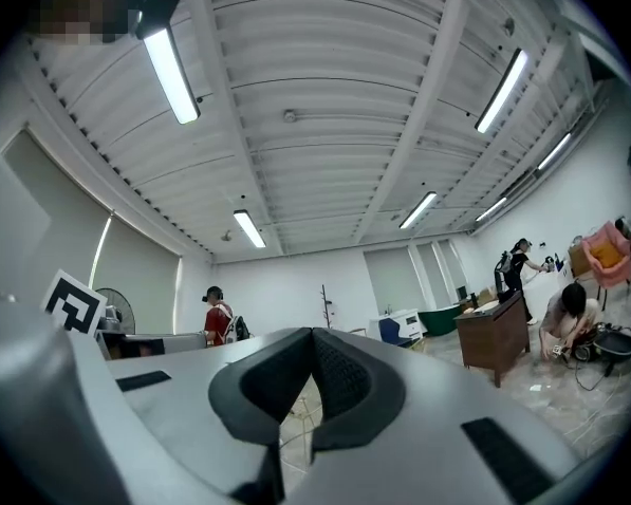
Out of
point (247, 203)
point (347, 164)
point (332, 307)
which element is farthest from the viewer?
point (332, 307)

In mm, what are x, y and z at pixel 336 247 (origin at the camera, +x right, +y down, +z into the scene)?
(554, -125, 4153)

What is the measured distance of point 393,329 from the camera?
2661 millimetres

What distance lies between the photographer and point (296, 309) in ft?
12.07

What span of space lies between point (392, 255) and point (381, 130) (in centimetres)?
359.6

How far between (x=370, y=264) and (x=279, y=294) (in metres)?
2.54

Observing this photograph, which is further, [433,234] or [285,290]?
[433,234]

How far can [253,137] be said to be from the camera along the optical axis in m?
1.44

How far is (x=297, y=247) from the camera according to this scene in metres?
4.11

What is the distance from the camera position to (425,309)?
3.84m

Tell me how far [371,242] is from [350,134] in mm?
3091

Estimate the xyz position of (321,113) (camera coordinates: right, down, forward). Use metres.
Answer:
(0.073, -1.419, 1.317)

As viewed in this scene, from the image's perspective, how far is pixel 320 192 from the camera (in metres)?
2.49

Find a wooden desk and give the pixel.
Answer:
(495, 336)

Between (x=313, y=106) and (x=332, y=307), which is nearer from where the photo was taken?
(x=313, y=106)

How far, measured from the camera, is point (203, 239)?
3.12m

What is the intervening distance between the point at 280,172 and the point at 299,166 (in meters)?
0.27

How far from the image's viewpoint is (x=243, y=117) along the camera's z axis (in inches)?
47.52
